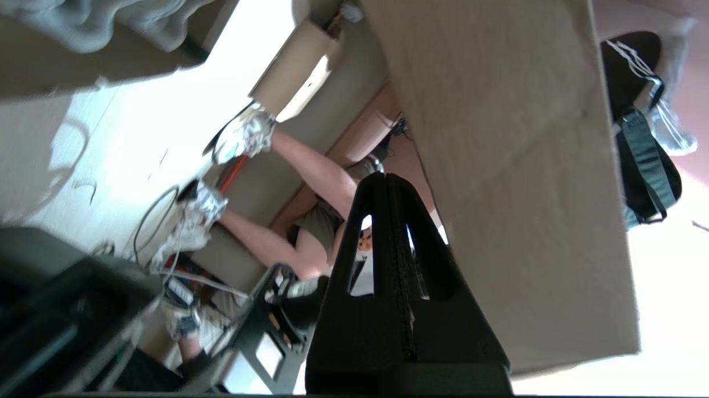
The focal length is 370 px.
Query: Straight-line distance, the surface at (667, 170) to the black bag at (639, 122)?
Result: 22.2 centimeters
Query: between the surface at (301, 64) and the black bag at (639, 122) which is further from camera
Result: The surface at (301, 64)
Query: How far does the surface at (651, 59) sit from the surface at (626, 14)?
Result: 22.7 centimeters
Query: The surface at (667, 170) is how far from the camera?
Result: 86.3 centimeters
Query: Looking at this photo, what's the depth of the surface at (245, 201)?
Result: 127.3 centimeters
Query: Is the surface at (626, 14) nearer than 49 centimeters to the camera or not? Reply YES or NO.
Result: NO
